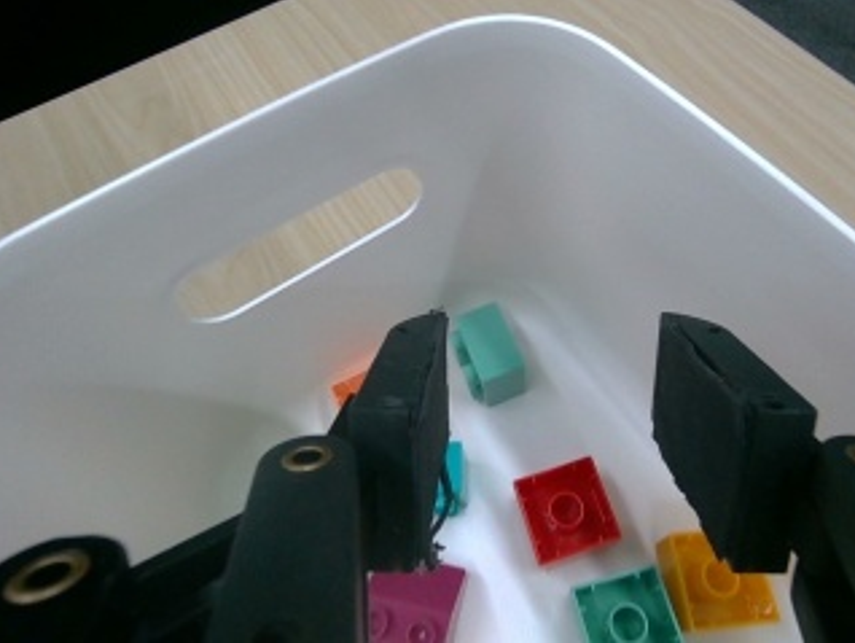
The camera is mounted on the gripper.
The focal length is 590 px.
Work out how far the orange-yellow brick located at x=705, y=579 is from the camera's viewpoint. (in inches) 7.9 in
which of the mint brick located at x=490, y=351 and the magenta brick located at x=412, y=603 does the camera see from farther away The mint brick
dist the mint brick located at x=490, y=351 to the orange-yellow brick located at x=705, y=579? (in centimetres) 11.3 cm
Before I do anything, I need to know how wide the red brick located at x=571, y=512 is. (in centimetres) 3.1 cm
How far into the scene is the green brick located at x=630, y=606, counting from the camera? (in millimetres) 196 mm
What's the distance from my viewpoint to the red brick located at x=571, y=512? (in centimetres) 22.0 cm
